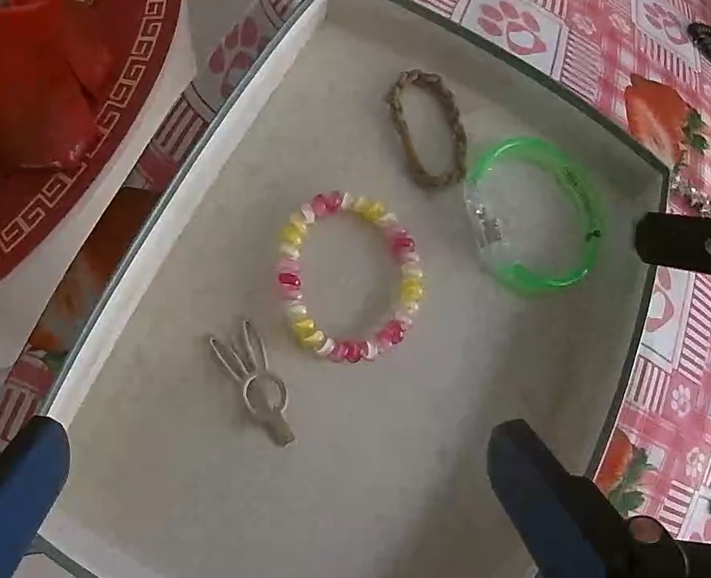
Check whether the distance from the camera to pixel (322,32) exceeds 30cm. no
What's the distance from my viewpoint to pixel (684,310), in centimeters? 26
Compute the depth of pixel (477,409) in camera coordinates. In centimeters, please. 22
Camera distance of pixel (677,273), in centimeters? 26
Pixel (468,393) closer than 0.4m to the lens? yes
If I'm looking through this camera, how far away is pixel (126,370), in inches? 8
